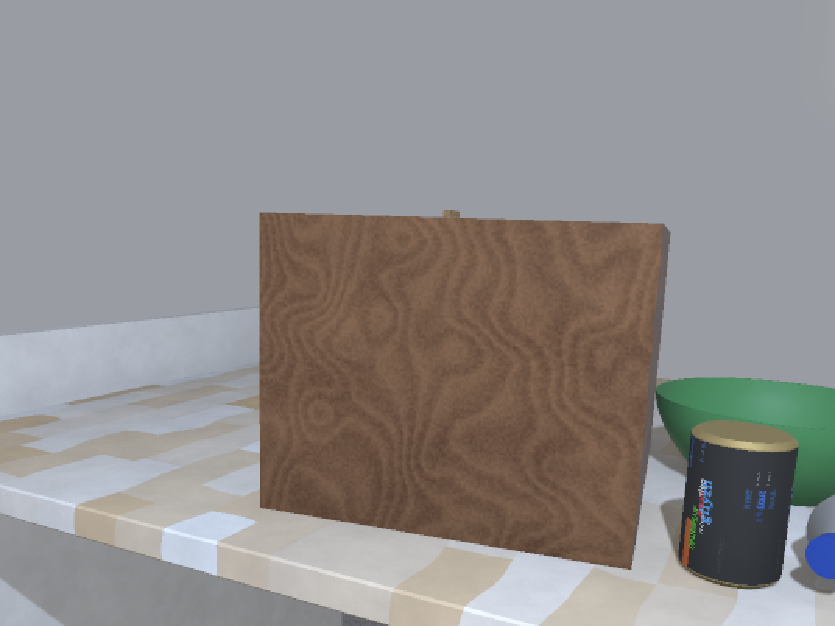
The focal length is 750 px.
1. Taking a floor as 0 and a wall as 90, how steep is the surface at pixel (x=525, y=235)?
~90°
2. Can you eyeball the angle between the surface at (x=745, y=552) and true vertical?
~0°
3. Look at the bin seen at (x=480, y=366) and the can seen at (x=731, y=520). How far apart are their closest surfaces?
~33 millimetres
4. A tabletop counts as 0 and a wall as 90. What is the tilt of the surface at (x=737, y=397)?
~70°
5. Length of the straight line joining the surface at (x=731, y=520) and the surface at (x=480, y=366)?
~213 millimetres
